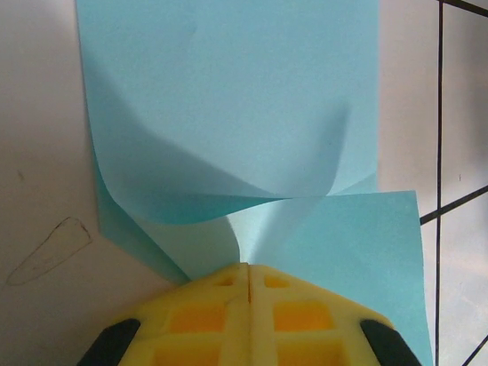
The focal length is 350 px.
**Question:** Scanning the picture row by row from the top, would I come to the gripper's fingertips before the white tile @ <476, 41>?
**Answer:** no

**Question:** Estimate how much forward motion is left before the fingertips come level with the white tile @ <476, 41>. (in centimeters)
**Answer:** 12.5

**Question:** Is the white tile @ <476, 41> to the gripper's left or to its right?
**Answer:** right

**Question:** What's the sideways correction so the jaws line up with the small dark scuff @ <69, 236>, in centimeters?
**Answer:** left 3.4

